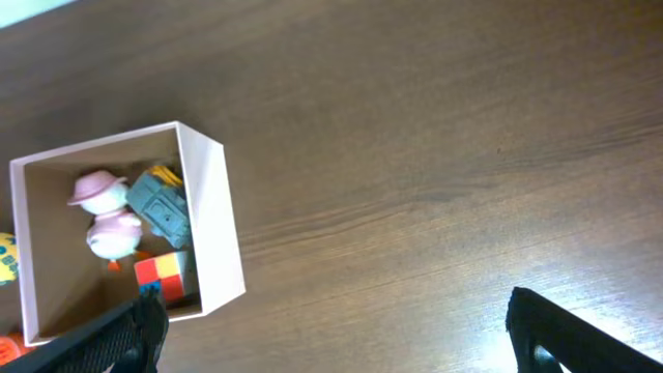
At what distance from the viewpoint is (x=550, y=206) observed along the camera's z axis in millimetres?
378

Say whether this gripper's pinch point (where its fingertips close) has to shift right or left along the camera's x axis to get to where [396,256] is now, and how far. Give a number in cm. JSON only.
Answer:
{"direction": "right", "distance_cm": 7.9}

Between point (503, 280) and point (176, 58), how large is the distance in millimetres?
496

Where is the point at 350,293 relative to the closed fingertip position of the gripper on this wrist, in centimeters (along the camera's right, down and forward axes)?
(2.6, 9.2, 29.7)

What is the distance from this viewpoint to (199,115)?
43.9cm

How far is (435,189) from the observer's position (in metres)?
0.394

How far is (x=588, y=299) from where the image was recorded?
1.190 ft

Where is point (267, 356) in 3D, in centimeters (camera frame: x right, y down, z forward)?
(-7.2, 20.3, 39.5)

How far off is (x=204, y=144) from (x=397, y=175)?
224 millimetres

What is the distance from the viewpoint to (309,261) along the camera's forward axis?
40.2cm

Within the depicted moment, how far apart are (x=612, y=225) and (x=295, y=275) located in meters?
0.361

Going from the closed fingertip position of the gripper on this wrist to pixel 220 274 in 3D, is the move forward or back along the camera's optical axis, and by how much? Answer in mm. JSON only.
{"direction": "forward", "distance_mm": 251}

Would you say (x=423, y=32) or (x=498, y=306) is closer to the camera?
(x=498, y=306)

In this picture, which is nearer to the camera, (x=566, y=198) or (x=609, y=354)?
(x=609, y=354)

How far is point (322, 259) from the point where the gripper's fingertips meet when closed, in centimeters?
31.0

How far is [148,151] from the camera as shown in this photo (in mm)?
392

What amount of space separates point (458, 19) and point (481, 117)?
0.422 feet

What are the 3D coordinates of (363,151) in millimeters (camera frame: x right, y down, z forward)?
(42, -41, 409)

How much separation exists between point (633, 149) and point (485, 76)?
0.595 ft

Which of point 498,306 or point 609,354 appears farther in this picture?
point 498,306

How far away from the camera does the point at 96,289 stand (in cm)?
41.3

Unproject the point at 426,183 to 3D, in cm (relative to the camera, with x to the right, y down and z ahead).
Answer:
(11.5, -0.2, 39.6)

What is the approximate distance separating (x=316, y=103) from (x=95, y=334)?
380 millimetres

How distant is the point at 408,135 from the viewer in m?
0.405

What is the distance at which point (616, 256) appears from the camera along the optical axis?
364mm
